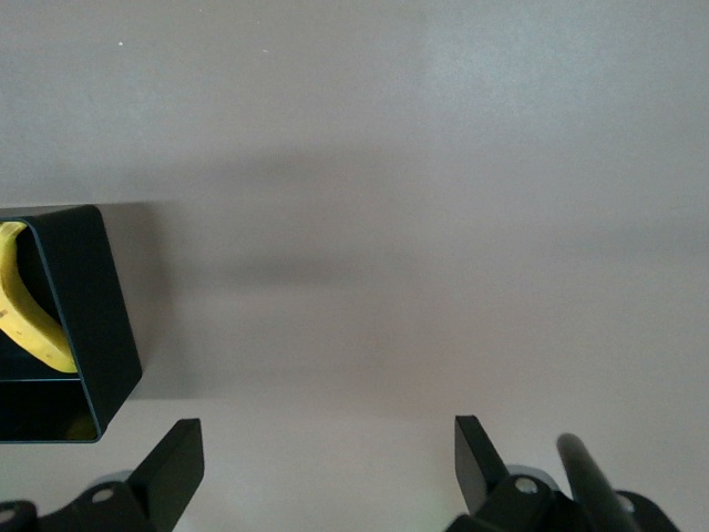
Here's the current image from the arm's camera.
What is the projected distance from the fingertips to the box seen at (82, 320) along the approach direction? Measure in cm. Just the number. 26.2
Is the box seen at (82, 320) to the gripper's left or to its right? left
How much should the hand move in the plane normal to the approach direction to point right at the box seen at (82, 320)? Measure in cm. left by 26.1, then down by 2.3
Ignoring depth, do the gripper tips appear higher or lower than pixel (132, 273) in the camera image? lower
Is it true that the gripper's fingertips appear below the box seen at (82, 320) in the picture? yes
